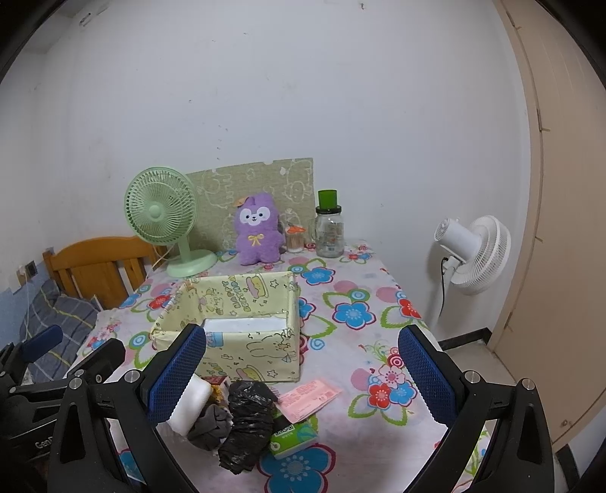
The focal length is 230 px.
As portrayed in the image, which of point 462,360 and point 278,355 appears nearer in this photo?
point 278,355

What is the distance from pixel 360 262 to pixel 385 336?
0.291 m

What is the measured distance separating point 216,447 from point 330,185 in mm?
722

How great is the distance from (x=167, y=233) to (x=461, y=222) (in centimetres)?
102.8

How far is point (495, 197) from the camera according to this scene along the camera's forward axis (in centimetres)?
72.9

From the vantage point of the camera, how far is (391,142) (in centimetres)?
66.2

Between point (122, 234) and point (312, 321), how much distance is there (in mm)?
835

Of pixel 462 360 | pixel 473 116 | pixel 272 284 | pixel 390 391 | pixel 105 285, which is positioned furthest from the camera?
pixel 462 360

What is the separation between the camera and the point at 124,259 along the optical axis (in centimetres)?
75.2

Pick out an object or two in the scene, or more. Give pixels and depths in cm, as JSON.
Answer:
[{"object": "pink packet", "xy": [309, 396], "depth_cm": 24.3}, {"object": "white floor fan", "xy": [474, 254], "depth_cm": 60.7}, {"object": "crumpled black plastic bag", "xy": [246, 421], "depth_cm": 19.1}, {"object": "green tissue pack", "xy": [294, 436], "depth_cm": 19.5}, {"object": "grey cloth", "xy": [210, 421], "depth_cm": 18.8}]

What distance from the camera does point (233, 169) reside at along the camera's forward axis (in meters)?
0.685

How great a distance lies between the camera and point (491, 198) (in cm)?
73.2

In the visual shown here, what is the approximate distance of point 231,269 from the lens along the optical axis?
2.110 feet

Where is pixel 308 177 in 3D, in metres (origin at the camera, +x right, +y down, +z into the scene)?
(0.022, -0.260, 0.708)

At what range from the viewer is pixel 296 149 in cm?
67.0

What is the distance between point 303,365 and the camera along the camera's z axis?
1.047 feet

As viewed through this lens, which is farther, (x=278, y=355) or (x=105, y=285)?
(x=105, y=285)

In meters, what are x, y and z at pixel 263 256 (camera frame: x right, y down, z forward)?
(-0.105, -0.009, 0.651)
